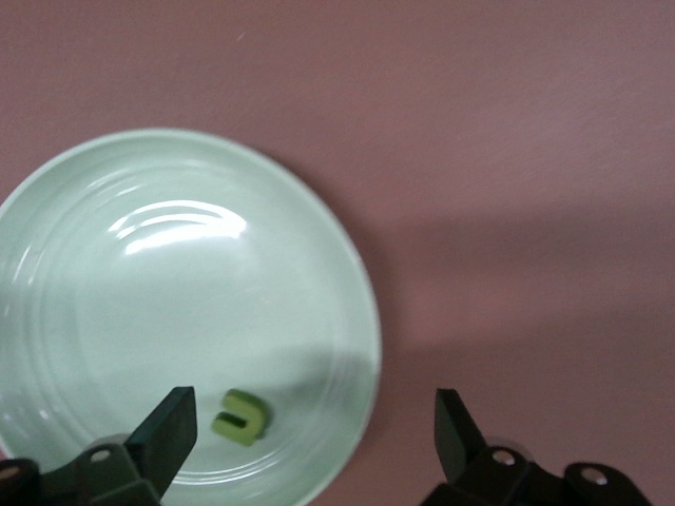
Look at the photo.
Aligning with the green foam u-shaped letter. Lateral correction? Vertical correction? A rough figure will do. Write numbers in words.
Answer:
Left forty millimetres, down twenty-three millimetres
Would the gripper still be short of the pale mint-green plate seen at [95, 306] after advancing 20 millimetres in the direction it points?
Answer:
Yes
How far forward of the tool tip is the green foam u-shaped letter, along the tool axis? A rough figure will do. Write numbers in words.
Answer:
Forty-one millimetres
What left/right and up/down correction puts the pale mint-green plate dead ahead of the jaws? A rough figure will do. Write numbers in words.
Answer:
Left one hundred nineteen millimetres, up thirty-two millimetres
